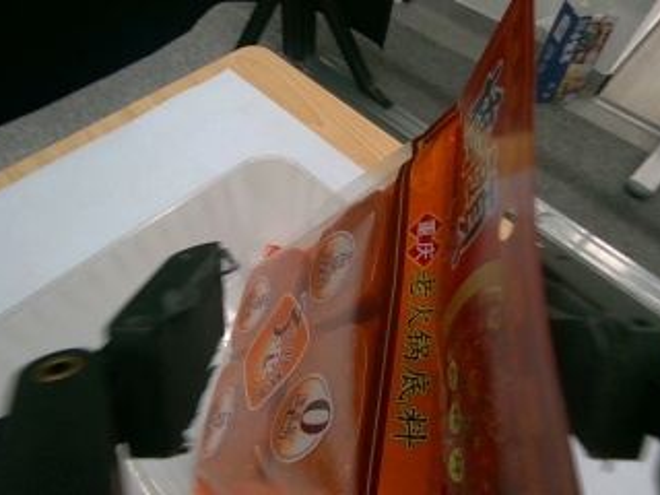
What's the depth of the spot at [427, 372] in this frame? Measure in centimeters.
Roughly 14.6 centimeters from the viewpoint.
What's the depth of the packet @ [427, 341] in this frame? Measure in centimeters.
Roughly 15.1 centimeters from the viewpoint.
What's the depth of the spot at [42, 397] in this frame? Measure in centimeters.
Roughly 5.8 centimeters from the viewpoint.
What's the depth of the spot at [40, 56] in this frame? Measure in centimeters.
Roughly 101.8 centimeters from the viewpoint.
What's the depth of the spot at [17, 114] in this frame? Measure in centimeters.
Roughly 107.2 centimeters from the viewpoint.
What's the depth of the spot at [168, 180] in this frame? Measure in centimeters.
Roughly 37.2 centimeters from the viewpoint.
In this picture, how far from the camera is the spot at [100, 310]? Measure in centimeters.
About 24.7 centimeters.
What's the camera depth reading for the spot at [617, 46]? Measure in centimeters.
131.4 centimeters, roughly.
